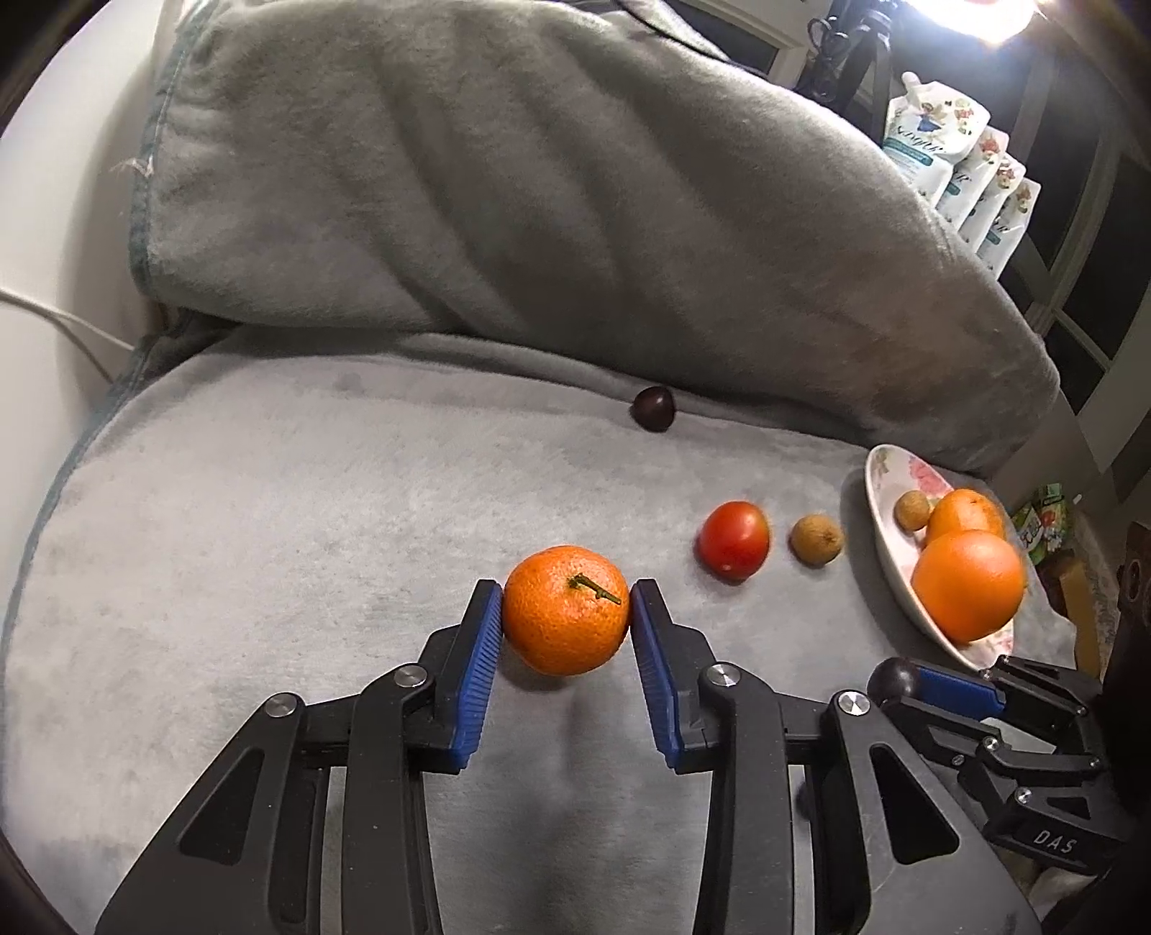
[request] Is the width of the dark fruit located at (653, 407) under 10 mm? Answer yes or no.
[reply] No
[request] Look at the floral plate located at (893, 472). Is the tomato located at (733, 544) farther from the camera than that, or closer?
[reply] Closer
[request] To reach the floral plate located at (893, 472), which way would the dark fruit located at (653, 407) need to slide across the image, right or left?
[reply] Right
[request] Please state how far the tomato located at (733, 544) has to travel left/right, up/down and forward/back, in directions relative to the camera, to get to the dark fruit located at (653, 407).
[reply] Left by 22 mm / up by 64 mm / forward by 58 mm
